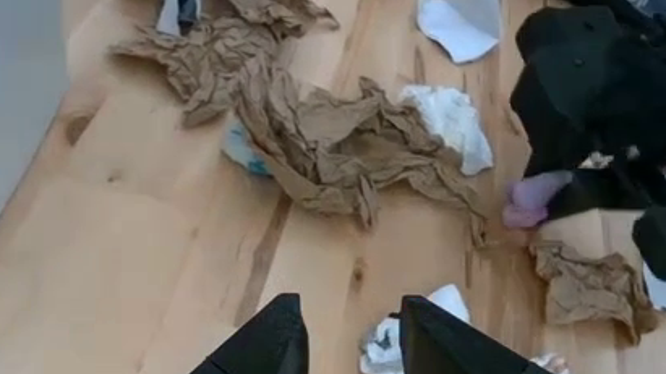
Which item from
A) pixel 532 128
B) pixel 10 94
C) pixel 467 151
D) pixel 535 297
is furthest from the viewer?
pixel 467 151

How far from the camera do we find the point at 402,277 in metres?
0.316

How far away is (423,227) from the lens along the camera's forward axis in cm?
34.4

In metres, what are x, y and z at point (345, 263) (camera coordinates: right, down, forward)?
(0.007, 0.046, 0.310)

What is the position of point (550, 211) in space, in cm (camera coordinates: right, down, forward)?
(13.5, 1.6, 33.5)

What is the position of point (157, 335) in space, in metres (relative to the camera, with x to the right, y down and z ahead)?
(-0.087, 0.074, 0.252)

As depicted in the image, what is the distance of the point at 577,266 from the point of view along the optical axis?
0.349m

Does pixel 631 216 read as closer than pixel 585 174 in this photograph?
No

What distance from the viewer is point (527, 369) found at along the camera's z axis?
72 mm

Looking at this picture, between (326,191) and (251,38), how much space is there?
0.141 metres

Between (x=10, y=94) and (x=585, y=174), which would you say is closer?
(x=10, y=94)

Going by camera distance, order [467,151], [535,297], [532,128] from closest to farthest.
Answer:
[532,128] → [535,297] → [467,151]

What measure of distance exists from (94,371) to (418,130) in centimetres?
25.4

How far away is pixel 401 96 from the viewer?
16.16 inches

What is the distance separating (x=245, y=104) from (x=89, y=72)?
0.125 m

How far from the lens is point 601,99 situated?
26.7cm

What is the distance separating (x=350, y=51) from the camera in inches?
16.96

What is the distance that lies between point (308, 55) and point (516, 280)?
22.3 centimetres

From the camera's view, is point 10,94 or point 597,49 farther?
point 597,49

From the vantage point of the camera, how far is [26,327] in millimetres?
236

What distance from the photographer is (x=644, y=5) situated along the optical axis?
0.578 metres

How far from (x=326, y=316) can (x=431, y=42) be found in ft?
0.927

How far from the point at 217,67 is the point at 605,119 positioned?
0.233 meters
